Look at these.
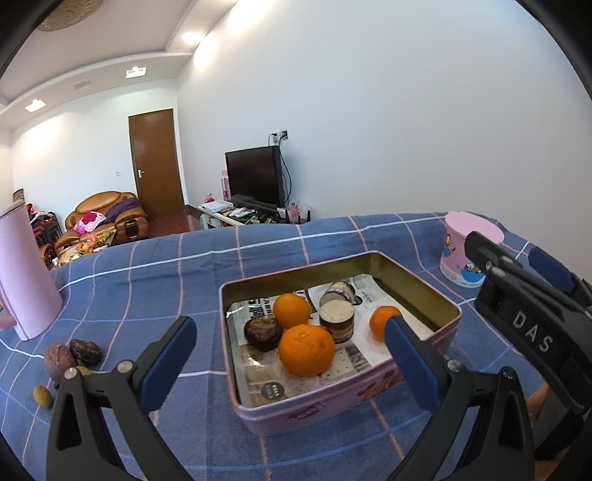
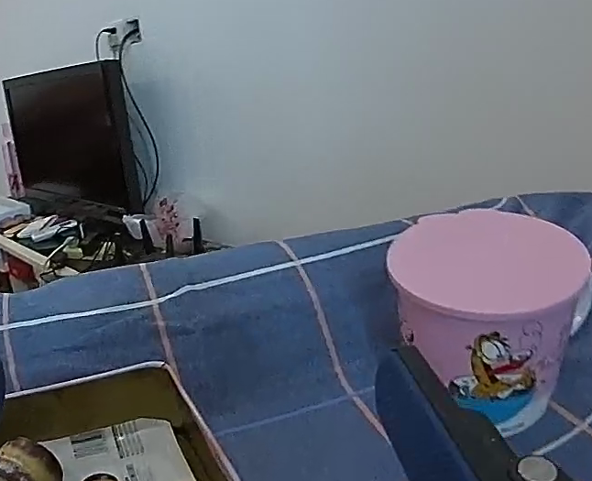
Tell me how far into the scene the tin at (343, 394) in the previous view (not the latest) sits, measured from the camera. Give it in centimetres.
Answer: 12.3 centimeters
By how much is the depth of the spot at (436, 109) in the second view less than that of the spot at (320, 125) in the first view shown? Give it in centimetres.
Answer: 21.1 centimeters
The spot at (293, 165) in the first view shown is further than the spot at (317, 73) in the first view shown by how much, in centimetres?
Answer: 45.5 centimeters
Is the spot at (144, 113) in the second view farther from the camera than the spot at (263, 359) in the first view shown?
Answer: Yes
